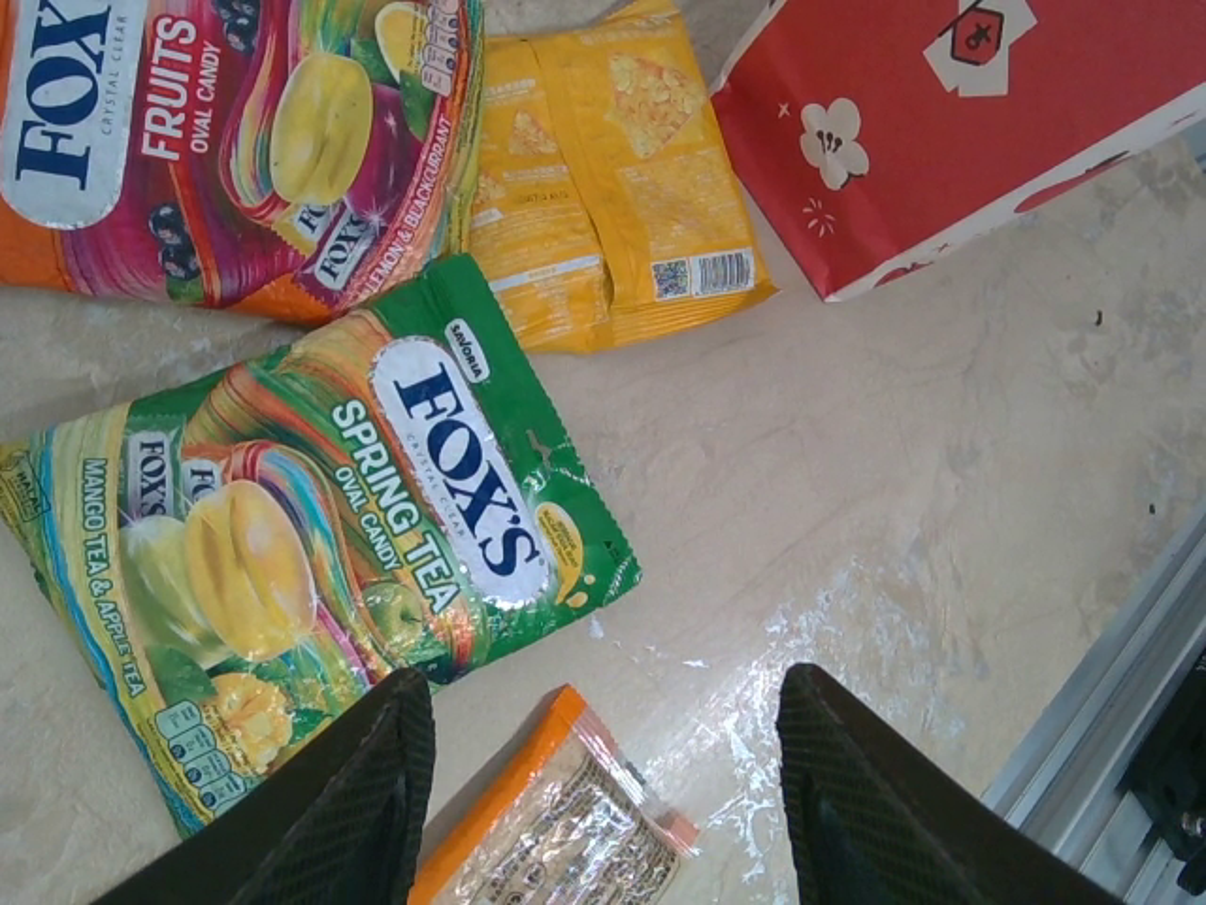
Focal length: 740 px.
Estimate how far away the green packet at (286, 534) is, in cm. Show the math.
Real span ≈ 16.1 cm
Edge pixels: (81, 647), (544, 394)
Span in pixels = √((544 − 81)² + (647 − 394)²) = 528 px
Depth = focal length × real span ÷ span in pixels = 740 × 16.1 ÷ 528 = 22.6 cm
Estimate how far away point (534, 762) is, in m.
0.256
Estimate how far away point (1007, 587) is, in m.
0.362
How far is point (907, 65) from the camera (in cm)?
25.5
